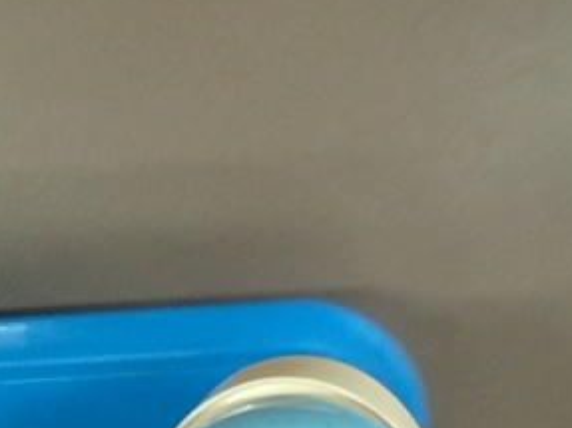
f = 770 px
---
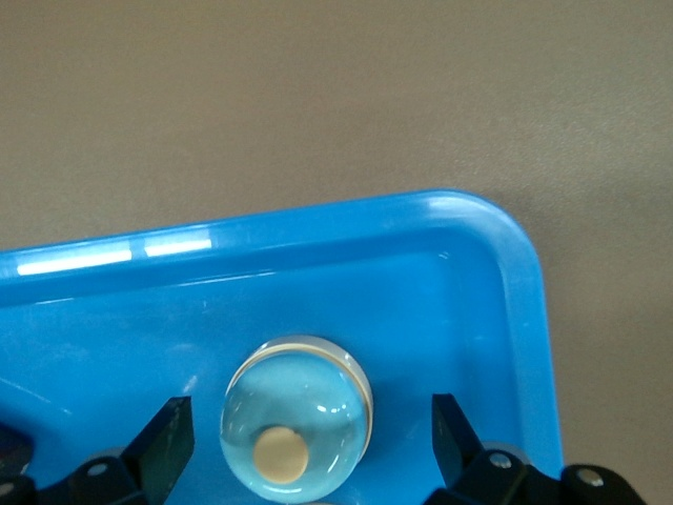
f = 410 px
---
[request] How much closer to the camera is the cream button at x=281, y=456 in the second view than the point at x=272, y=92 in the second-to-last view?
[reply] 0.11 meters.
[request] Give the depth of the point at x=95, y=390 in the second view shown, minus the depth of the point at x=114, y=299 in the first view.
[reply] -0.07 meters.
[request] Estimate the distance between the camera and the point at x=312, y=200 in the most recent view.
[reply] About 0.18 meters.
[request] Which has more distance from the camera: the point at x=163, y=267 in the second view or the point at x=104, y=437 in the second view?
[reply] The point at x=104, y=437 in the second view.
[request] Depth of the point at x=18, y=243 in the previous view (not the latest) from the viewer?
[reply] About 0.26 meters.
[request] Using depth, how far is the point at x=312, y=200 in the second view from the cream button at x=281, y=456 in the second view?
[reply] About 0.10 meters.
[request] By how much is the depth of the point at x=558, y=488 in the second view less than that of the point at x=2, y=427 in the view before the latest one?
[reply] 0.16 meters.
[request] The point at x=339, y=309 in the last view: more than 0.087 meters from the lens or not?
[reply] Yes.
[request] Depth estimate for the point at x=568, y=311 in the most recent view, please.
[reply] About 0.17 meters.
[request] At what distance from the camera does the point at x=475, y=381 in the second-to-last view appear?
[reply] About 0.25 meters.
